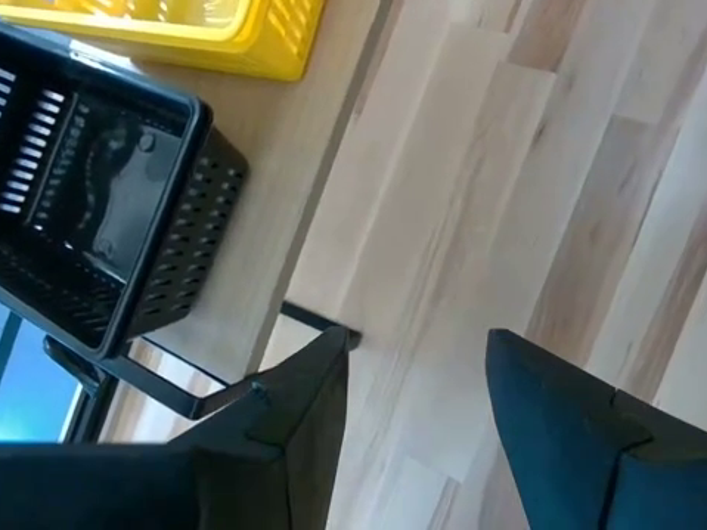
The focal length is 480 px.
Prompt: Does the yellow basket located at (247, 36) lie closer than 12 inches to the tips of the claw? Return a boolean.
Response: True

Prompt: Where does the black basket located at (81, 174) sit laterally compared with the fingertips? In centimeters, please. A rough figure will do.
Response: Around 19 centimeters left.

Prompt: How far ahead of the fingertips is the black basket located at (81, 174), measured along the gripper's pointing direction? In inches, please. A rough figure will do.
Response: Around 7 inches forward.

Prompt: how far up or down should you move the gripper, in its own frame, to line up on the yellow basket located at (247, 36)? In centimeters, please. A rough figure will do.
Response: It's 8 centimeters up in the gripper's frame.

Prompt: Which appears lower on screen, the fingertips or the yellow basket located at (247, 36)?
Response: In the picture, the fingertips appear lower than the yellow basket located at (247, 36).

